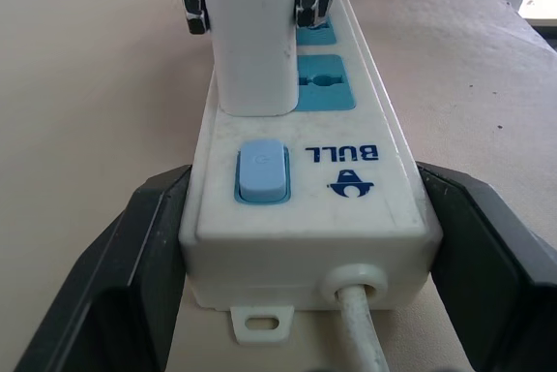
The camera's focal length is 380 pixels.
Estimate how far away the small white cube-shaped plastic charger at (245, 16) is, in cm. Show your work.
Physical size: about 1.9 cm
Opposite edges: (209, 16), (293, 16)
Size in pixels = 293 - 209 = 84 px
Distance = focal length * physical size / size in pixels = 380 * 1.9 / 84 = 8.6 cm
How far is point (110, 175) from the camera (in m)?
0.136
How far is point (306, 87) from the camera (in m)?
0.115
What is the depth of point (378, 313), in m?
0.101
